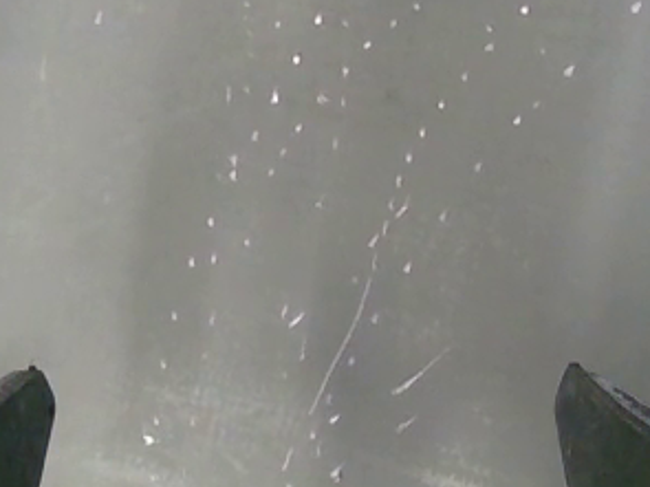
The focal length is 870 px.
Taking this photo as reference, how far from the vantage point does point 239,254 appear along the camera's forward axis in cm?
23.8

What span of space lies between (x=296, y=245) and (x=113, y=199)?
0.060 meters

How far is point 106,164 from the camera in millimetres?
254

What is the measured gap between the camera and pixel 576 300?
0.676 feet

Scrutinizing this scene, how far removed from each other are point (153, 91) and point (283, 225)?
0.057 meters

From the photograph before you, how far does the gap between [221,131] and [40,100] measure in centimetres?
6.3

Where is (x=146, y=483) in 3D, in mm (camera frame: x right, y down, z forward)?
(-51, 68, 244)

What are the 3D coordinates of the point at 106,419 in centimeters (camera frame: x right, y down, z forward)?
(-6.3, 5.1, 24.9)

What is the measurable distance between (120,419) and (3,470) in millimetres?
123

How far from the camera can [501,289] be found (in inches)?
8.37

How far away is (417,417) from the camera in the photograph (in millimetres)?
218

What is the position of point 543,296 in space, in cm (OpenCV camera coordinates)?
(5.3, 1.3, 20.9)

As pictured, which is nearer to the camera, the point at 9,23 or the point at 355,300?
the point at 355,300

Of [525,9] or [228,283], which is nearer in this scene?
[525,9]

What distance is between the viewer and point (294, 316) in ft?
0.758

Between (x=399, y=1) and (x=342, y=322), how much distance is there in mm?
85

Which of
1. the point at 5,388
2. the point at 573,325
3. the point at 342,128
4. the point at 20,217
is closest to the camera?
the point at 5,388

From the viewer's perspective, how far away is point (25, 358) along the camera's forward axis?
261 mm

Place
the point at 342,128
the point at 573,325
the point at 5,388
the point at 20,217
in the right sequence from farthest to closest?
1. the point at 20,217
2. the point at 342,128
3. the point at 573,325
4. the point at 5,388

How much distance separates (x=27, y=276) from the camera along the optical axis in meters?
0.262

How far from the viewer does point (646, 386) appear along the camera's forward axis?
19.9cm

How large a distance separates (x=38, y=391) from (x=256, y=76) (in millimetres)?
120

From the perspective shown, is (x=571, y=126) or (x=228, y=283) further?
(x=228, y=283)
